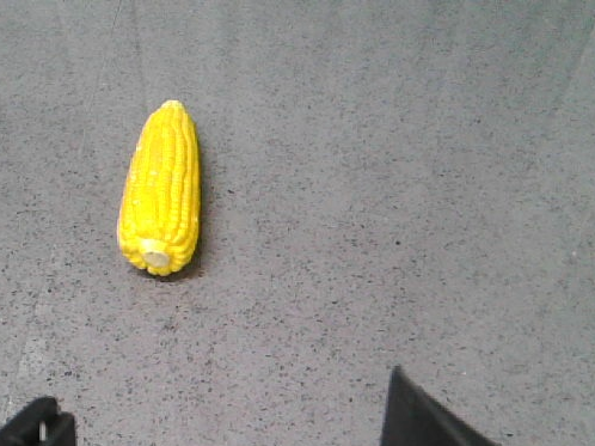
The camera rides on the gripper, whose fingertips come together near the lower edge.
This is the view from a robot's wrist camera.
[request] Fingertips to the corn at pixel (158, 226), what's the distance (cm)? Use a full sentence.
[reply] Right now, the corn at pixel (158, 226) is 25.0 centimeters from the gripper tips.
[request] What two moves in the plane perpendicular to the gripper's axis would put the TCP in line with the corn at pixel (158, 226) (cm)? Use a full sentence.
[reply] The alignment correction needed for the corn at pixel (158, 226) in the gripper frame is 3.8 centimeters left and 2.8 centimeters down.
